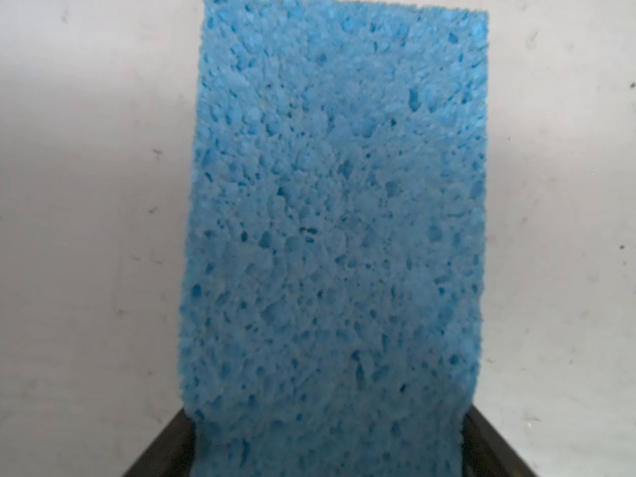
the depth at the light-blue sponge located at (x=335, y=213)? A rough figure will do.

It's roughly 3 inches from the lens.

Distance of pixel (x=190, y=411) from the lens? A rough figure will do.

Approximately 3 inches.

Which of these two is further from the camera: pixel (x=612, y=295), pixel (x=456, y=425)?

Pixel (x=612, y=295) is more distant.

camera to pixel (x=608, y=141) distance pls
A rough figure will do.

The depth is 5 inches.

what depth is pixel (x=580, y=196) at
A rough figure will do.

5 inches or so.

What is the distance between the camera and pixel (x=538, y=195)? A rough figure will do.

Roughly 5 inches.

